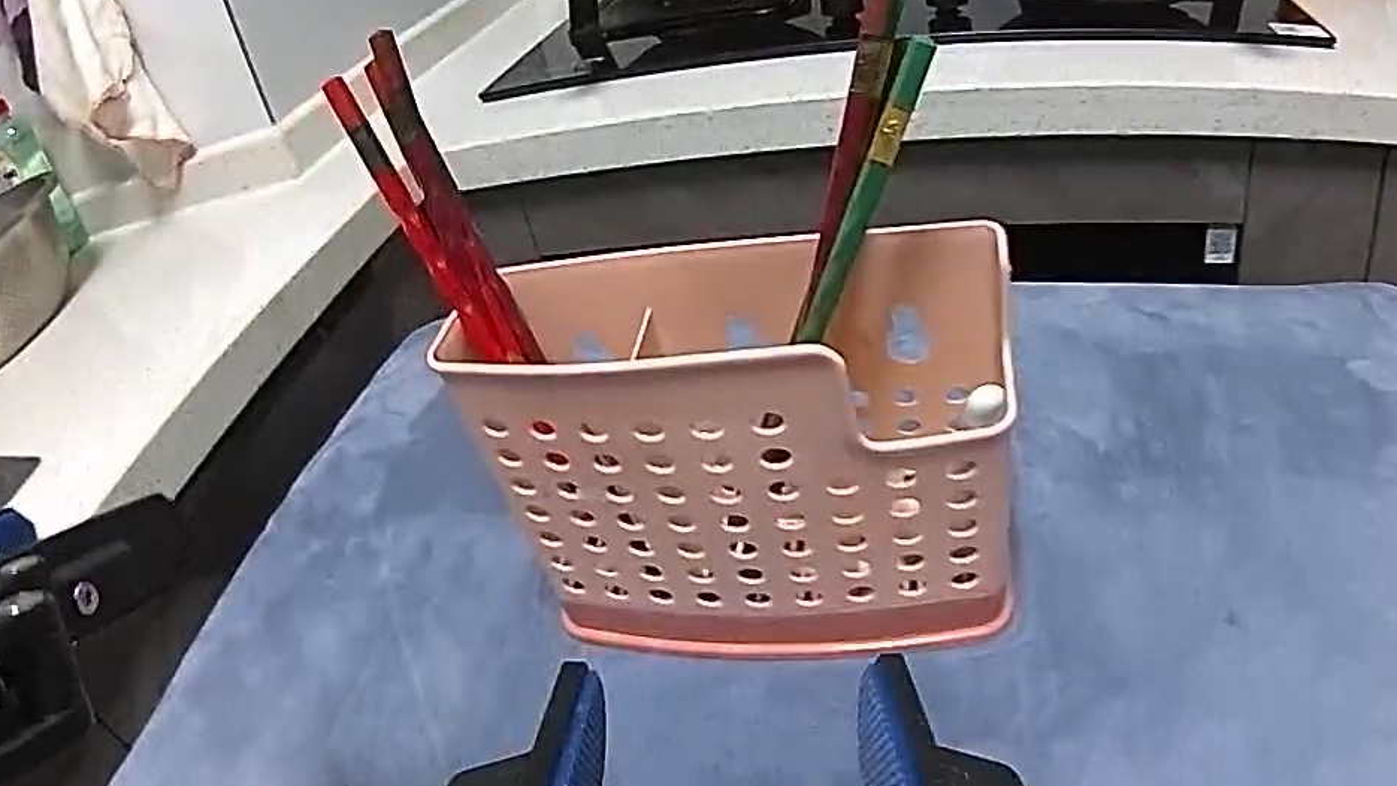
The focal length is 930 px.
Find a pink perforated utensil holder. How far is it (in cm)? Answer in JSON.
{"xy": [720, 492], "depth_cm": 30.2}
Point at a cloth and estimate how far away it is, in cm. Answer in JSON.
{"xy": [1318, 641], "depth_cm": 30.0}
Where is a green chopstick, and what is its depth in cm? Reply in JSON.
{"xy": [919, 47], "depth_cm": 23.3}
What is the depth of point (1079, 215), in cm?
65.9
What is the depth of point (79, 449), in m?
0.486
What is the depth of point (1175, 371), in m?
0.424
